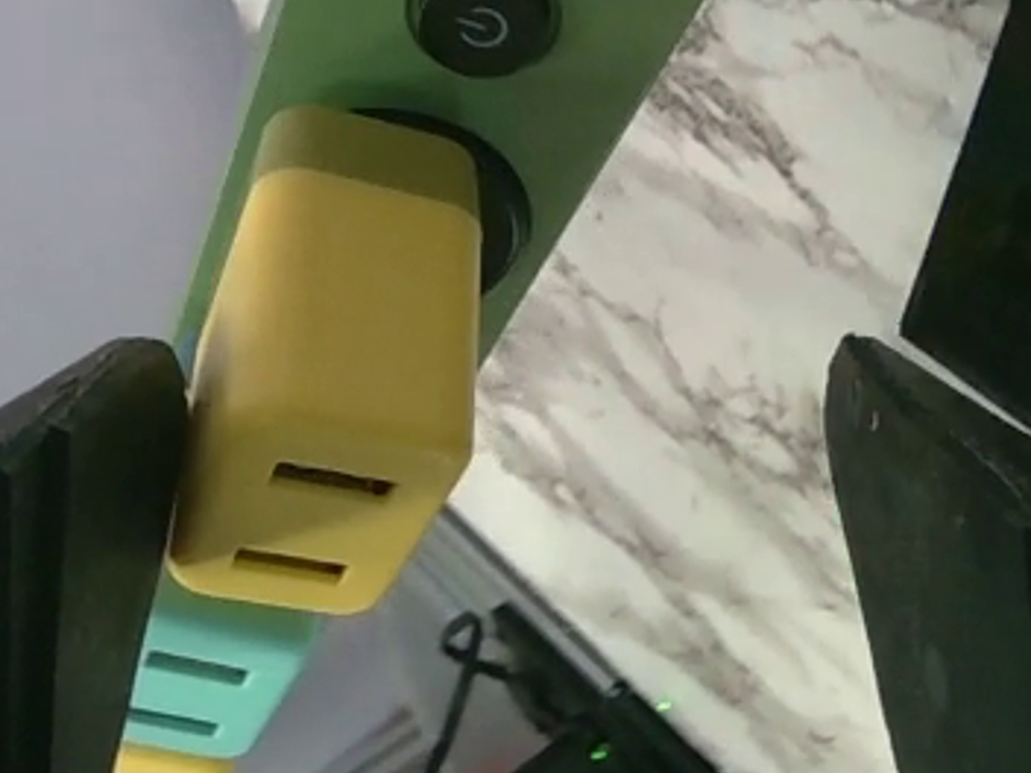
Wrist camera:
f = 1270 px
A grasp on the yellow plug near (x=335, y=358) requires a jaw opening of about 1.1in.
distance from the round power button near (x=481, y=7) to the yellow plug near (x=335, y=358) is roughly 1.5in
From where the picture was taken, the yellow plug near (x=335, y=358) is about 4.8in away.
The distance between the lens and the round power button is 5.0in.
